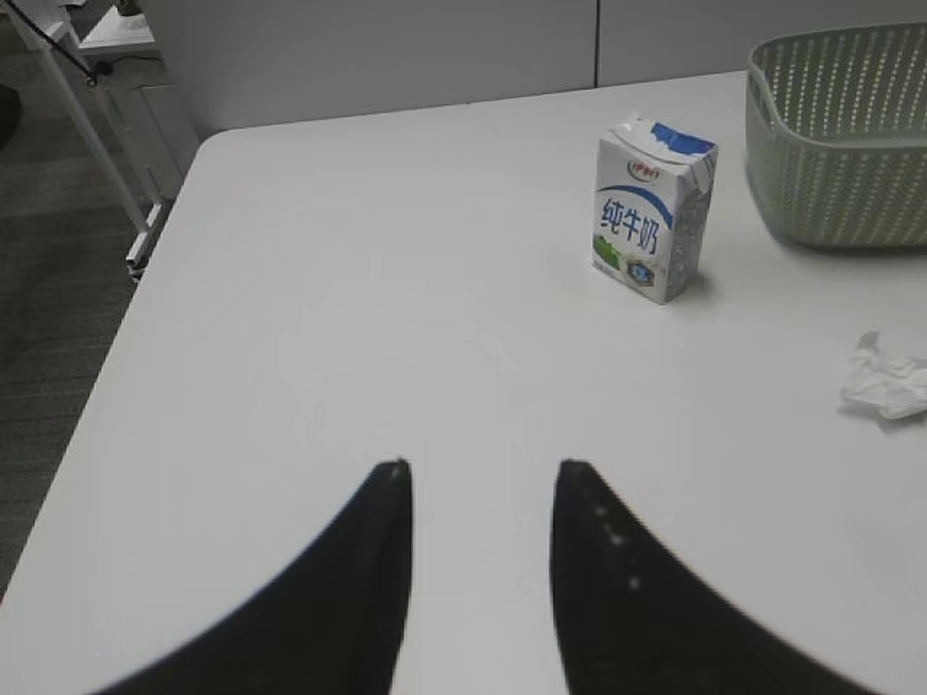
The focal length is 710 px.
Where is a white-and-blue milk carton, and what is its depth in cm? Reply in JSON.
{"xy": [652, 210], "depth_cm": 42.4}
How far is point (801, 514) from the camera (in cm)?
36.1
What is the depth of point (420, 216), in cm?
56.7
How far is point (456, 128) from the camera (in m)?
0.656
